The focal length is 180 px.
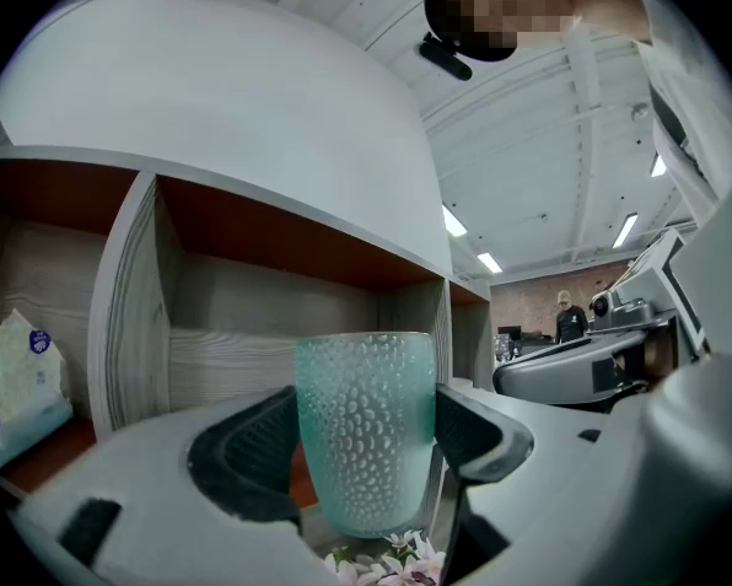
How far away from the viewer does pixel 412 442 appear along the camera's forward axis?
7.8 centimetres

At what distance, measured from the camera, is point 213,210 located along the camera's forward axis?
0.334 feet

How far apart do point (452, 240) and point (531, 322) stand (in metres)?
3.21

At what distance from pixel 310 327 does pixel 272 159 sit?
0.27 metres

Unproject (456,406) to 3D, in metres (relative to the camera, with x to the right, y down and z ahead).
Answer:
(0.046, 0.058, 0.080)

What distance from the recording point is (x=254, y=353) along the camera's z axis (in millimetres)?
194

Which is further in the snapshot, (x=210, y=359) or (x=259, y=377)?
(x=259, y=377)

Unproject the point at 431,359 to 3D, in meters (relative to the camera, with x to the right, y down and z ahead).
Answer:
(0.037, 0.038, 0.099)

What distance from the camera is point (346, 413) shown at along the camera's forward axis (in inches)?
3.00

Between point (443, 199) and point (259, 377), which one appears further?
point (443, 199)

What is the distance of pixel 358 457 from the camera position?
72 millimetres

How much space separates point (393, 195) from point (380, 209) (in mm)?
86

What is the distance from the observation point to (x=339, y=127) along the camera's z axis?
358 millimetres

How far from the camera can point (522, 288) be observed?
4.00m

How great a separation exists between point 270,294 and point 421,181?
61.6cm

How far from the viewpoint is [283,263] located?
20.6cm

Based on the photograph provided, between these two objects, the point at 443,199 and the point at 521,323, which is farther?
the point at 521,323

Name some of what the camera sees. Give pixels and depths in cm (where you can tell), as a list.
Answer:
- tissue pack (15, 383)
- shelf (125, 305)
- cup (365, 428): 7.4 cm
